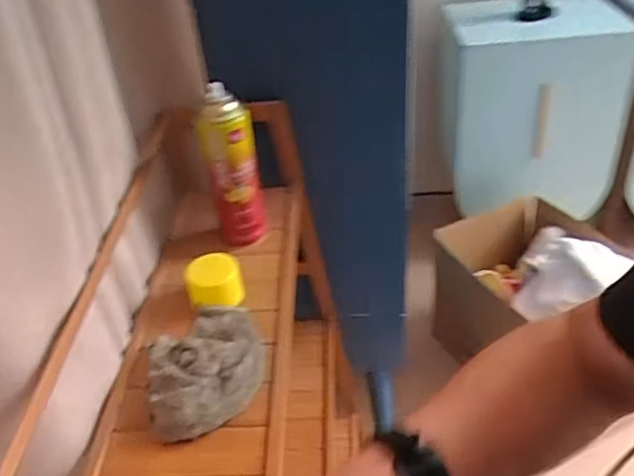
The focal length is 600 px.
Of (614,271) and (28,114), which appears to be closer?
(28,114)

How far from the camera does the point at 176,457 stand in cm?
63.0

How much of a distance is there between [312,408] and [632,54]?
6.847 feet

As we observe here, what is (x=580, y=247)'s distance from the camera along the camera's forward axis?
174.5cm

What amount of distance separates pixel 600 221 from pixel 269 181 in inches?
64.51

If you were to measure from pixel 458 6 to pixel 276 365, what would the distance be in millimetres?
1916

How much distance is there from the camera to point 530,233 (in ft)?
6.891

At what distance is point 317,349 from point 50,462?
63.3 cm

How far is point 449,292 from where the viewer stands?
1.533 metres

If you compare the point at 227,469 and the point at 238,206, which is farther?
the point at 238,206

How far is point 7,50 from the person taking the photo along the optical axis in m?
0.447

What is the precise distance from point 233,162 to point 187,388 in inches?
12.43

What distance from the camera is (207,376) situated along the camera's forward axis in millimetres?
670

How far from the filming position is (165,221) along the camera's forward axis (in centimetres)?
113.4

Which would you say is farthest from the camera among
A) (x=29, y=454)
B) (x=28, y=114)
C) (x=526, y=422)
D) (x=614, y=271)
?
(x=614, y=271)

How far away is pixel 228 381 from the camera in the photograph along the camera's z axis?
675mm

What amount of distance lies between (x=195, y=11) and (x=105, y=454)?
55.4 centimetres

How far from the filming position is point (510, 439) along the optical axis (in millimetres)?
424

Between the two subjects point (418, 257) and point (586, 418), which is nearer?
point (586, 418)

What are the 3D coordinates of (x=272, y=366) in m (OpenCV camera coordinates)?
(-0.055, 0.156, 0.723)

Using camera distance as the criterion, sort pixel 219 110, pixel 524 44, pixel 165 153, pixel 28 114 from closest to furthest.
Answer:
pixel 28 114 < pixel 219 110 < pixel 165 153 < pixel 524 44

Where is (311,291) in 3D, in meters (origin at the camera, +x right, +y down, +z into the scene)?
(-0.012, 0.111, 1.229)

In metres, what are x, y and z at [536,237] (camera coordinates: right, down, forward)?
(0.765, -0.002, 2.077)
